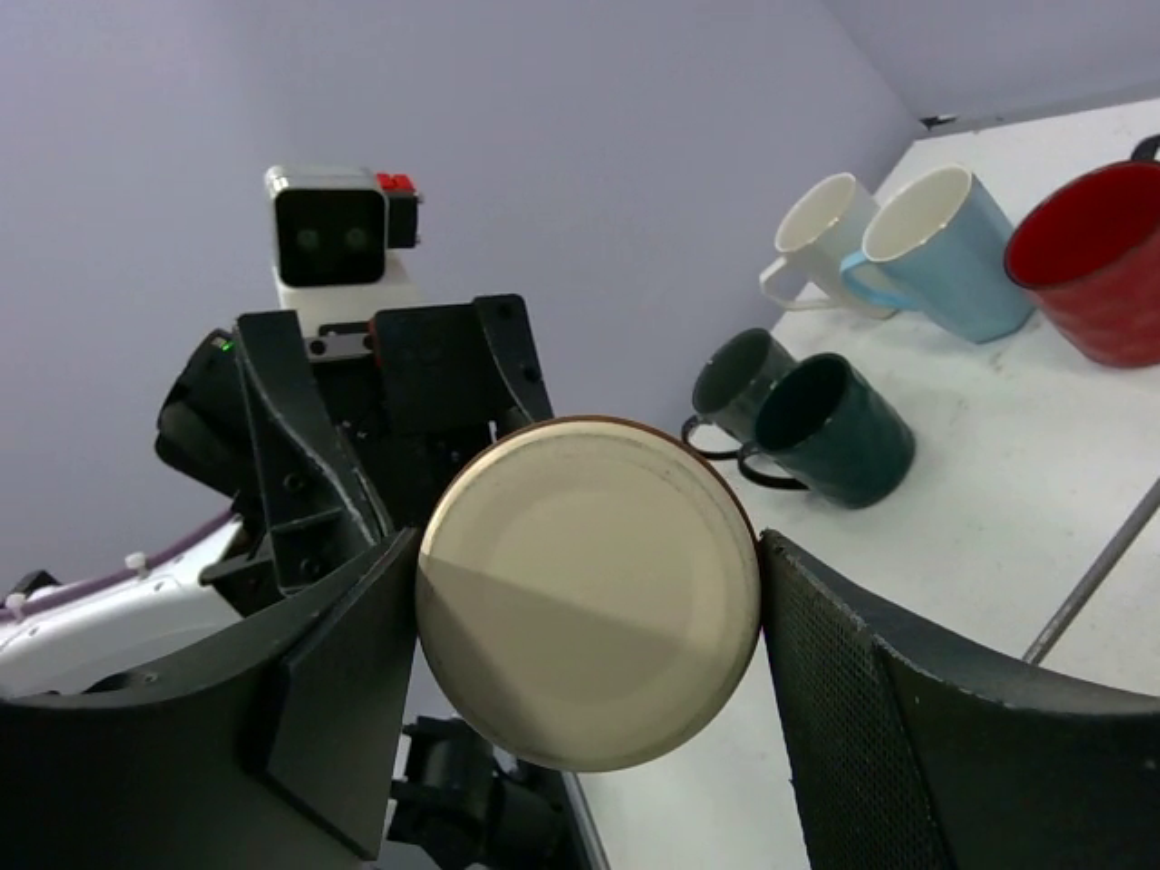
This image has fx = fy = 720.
[request] If I tell someone standing where the camera is to look left of the dark teal cup at column 827, row 426 to find the red cup at column 1084, row 252, is that correct advice?
a. no
b. yes
[reply] a
[request] If this photo were cropped to just its left half, would most of the light blue cup at column 936, row 240 survive the crop?
a. no
b. yes
[reply] a
[request] To grab the dark teal cup at column 827, row 426 from the side while staying clear of the red cup at column 1084, row 252, approach from its right or left side, camera's view?
a. left
b. right
[reply] a
